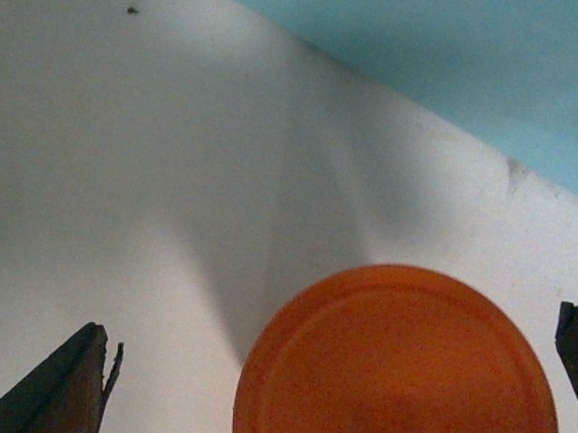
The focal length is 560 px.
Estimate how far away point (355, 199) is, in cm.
16.9
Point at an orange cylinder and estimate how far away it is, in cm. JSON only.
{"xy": [396, 400], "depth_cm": 8.3}
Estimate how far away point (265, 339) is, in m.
0.086
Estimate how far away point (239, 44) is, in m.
0.180
